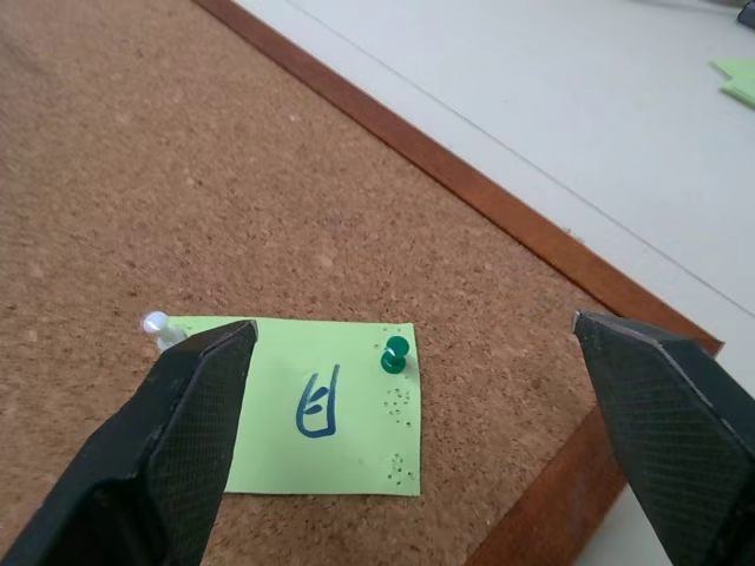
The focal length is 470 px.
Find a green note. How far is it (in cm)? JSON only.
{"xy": [328, 423], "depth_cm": 13.0}
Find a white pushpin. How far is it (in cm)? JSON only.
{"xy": [156, 327], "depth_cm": 13.0}
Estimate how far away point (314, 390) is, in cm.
13.6
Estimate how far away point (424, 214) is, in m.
0.183
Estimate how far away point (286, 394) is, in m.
0.135
